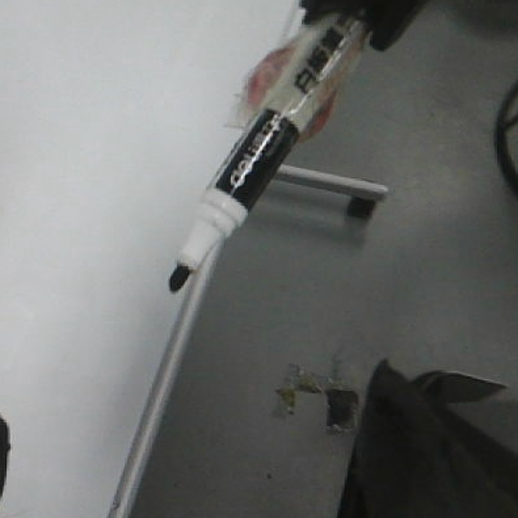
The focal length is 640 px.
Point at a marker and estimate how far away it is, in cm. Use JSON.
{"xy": [329, 45], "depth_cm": 19.0}
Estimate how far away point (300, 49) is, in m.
0.193
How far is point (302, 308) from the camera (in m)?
1.202
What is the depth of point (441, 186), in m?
1.293
